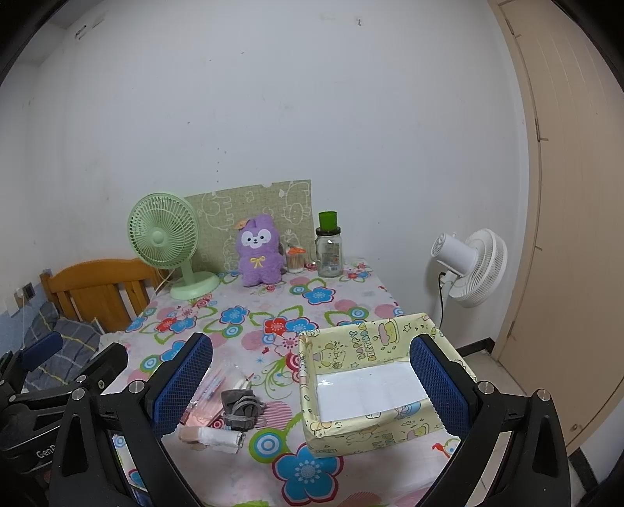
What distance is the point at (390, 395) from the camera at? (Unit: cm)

Around 30.2 centimeters.

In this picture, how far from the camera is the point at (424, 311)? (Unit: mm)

It's 968 millimeters away.

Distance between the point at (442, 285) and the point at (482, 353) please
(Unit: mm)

That's roughly 884 millimeters.

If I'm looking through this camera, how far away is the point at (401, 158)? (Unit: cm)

Roughly 72.4 centimeters from the viewpoint.

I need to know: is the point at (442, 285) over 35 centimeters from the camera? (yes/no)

yes

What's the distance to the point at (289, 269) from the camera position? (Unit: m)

It's roughly 0.766 meters from the lens.

